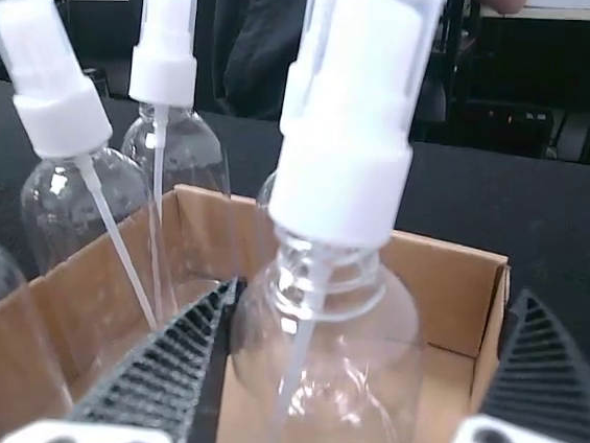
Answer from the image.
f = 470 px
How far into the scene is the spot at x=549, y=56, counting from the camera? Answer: 1.447 m
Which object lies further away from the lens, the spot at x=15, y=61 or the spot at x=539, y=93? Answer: the spot at x=539, y=93
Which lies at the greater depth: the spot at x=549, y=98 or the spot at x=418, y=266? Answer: the spot at x=549, y=98
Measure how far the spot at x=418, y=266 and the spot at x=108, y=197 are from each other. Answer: 0.117 m
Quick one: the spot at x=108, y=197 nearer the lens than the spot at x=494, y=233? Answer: yes
